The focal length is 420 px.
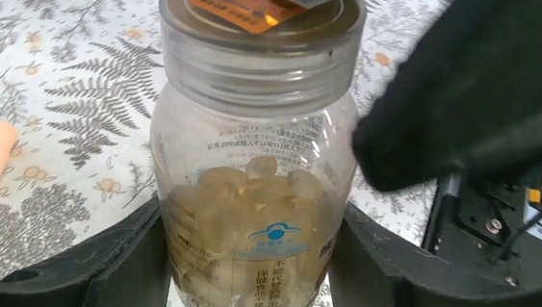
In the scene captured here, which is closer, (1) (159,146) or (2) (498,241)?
(1) (159,146)

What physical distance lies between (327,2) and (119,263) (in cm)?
6.6

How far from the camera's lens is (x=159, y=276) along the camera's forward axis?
4.62 inches

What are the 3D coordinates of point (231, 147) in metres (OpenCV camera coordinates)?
(-0.007, -0.001, 0.078)

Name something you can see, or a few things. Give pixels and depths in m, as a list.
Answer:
- small bottle (254, 153): 0.078 m

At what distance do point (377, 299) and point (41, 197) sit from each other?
311mm

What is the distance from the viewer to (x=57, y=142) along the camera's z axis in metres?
0.347

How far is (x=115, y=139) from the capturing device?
14.33 inches

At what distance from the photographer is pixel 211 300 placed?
4.21 inches

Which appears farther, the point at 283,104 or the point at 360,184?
the point at 360,184

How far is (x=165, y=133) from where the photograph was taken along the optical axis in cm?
8.4

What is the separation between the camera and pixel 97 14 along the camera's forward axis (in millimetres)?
432

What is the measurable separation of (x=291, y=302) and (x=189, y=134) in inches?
2.24

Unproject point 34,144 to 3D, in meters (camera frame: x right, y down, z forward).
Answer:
(-0.200, -0.007, 0.340)

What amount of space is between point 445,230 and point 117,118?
33.1 cm

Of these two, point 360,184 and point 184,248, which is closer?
point 184,248

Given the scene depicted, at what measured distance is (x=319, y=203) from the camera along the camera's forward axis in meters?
0.088

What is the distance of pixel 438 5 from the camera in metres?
0.625
